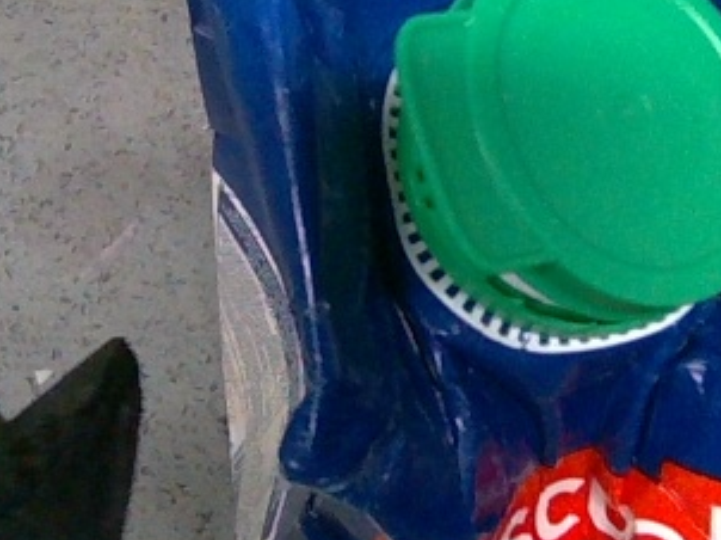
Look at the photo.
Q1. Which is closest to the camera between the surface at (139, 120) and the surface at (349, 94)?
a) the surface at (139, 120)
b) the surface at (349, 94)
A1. b) the surface at (349, 94)

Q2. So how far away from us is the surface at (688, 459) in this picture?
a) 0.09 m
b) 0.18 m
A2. a) 0.09 m

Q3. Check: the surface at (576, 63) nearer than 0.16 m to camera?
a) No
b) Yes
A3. b) Yes

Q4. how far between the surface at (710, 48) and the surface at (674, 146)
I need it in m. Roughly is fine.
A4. 0.01 m.

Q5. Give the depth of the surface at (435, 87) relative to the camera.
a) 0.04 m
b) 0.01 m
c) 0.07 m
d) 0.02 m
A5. c) 0.07 m

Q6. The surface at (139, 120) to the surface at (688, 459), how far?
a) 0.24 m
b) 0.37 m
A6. a) 0.24 m

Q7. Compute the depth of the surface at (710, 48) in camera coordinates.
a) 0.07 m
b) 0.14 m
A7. a) 0.07 m

